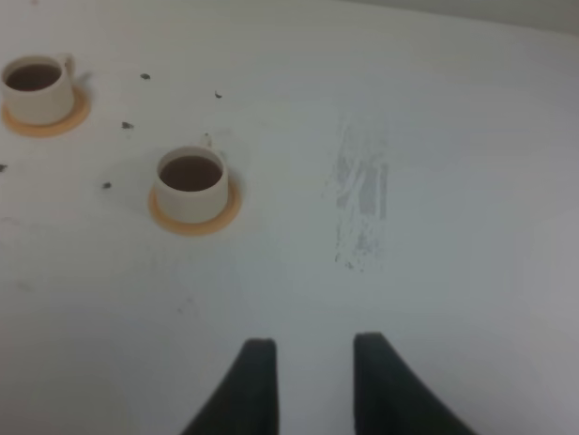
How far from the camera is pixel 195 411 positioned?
1.185 feet

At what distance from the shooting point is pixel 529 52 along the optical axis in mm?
659

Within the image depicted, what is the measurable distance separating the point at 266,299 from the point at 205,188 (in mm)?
104

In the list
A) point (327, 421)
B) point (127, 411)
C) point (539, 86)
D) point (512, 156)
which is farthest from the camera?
point (539, 86)

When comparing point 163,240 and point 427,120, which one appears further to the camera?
point 427,120

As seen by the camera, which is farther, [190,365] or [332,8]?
[332,8]

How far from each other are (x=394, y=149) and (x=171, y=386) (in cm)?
29.4

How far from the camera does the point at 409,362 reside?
395mm

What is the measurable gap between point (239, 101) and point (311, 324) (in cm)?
25.2

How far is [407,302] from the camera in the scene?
42.6 centimetres

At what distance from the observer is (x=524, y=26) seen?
0.70 meters

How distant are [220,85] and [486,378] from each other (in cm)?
36.4

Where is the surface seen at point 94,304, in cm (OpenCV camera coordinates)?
(-13.7, 6.1, 40.5)

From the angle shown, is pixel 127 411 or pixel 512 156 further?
pixel 512 156

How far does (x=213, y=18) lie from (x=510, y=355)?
2.003 feet

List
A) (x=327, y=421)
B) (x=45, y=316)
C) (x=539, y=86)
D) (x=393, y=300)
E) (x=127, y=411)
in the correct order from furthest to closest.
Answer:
(x=539, y=86), (x=393, y=300), (x=45, y=316), (x=327, y=421), (x=127, y=411)

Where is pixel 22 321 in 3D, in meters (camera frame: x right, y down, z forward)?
(-0.181, 0.071, 0.392)

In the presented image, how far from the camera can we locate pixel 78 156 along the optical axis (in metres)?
0.50

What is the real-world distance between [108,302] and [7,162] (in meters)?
0.17

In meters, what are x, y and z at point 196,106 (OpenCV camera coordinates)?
(-0.089, -0.107, 0.552)

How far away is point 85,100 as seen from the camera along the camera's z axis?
0.54 m

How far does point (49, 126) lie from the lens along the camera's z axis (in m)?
0.51

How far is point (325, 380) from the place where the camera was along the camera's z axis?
381 millimetres
